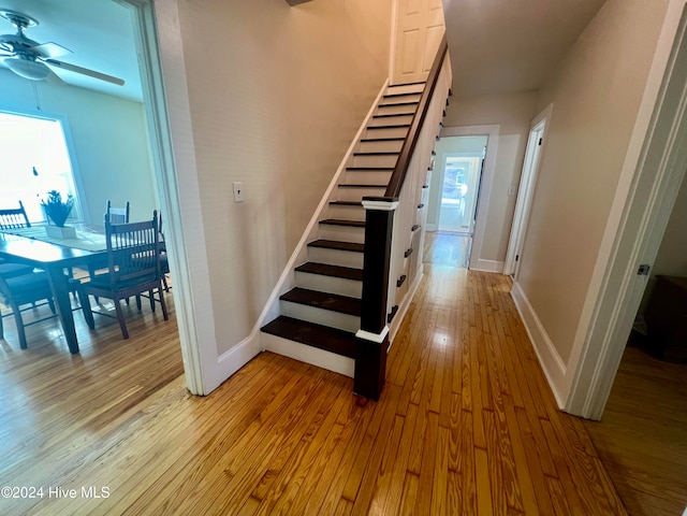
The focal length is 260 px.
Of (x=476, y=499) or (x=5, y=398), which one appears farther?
(x=5, y=398)

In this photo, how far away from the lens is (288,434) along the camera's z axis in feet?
4.45

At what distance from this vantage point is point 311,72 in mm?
2254

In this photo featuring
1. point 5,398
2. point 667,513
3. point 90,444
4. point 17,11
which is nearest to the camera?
point 667,513

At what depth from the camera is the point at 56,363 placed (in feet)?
6.13

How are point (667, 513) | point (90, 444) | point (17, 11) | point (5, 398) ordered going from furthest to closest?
point (17, 11)
point (5, 398)
point (90, 444)
point (667, 513)

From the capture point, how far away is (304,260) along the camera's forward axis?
8.06ft

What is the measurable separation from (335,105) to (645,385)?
11.0 feet

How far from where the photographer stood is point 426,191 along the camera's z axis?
9.48 feet

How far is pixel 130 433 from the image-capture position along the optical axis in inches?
53.0

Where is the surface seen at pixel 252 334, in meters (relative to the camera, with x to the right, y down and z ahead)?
(-0.67, 0.56, 1.93)

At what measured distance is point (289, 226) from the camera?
2217 millimetres

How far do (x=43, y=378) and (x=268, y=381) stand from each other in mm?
1474

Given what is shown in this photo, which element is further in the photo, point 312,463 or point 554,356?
point 554,356

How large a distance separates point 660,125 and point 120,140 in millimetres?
6309

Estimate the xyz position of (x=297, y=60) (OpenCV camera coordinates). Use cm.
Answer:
(-36, -154, 205)

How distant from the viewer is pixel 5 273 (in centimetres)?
233

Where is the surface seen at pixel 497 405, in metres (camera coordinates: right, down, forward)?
(0.91, 0.87, 1.55)

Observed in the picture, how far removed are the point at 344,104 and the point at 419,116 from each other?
4.45ft

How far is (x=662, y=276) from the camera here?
7.22 feet

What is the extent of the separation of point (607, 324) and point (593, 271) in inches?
11.1

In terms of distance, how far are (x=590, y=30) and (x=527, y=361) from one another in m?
2.38
